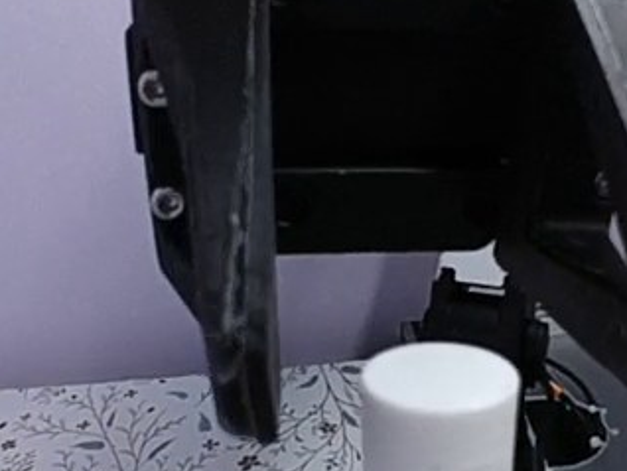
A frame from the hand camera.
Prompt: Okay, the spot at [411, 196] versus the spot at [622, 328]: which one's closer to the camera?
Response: The spot at [622, 328]

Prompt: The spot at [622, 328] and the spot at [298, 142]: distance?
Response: Around 7.6 centimeters

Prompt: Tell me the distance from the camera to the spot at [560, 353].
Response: Around 61.6 centimeters

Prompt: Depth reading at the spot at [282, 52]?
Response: Around 12.6 centimeters

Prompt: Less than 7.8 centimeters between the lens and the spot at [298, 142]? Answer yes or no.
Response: No

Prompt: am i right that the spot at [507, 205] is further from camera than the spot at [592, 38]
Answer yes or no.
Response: Yes

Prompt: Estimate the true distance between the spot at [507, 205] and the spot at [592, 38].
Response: Around 4.8 centimeters

